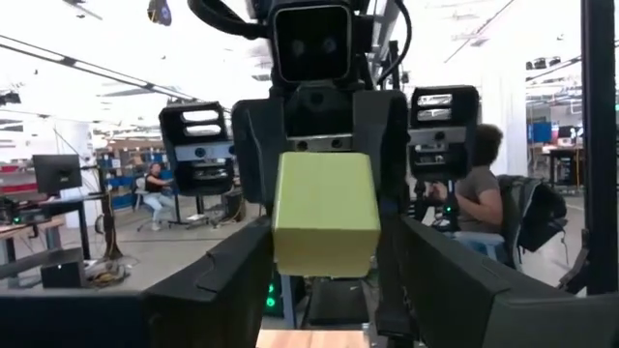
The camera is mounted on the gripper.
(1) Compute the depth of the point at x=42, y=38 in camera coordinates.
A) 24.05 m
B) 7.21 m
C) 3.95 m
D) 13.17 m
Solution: C
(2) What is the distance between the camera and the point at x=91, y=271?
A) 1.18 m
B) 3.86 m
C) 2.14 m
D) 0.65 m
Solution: B
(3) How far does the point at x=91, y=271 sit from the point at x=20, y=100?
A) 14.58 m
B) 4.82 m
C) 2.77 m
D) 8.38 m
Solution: C
